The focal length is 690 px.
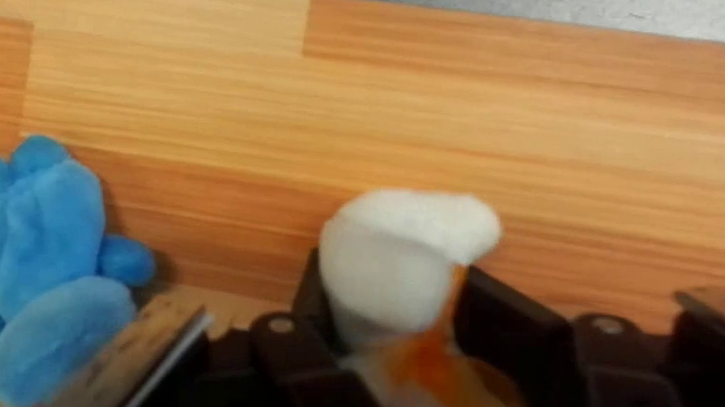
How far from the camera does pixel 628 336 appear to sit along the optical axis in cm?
13.0

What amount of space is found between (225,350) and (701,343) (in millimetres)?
82

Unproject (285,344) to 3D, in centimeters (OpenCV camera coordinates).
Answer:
(-1.3, 2.5, 11.9)

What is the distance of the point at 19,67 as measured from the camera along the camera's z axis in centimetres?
18.1

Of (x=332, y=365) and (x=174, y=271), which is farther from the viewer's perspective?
(x=174, y=271)

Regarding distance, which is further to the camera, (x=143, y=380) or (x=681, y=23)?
(x=681, y=23)

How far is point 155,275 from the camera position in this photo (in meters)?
0.184

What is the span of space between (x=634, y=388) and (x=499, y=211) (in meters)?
0.087

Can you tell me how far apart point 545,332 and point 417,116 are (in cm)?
7.1

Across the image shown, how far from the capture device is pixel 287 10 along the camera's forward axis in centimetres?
18.2

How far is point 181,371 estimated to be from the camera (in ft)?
0.372

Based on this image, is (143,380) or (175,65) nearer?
(143,380)

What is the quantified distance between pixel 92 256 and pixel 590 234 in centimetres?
12.8

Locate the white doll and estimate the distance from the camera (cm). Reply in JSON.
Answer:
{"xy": [390, 276], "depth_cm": 16.2}

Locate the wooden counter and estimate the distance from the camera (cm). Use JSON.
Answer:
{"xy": [199, 77], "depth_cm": 18.3}

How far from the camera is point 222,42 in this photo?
18.3 cm

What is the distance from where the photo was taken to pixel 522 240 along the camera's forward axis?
188 millimetres

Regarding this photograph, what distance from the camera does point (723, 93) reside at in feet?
0.614

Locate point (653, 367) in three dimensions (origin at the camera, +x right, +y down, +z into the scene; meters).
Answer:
(0.047, 0.027, 0.120)

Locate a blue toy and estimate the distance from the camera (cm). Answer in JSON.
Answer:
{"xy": [46, 257], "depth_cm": 15.8}
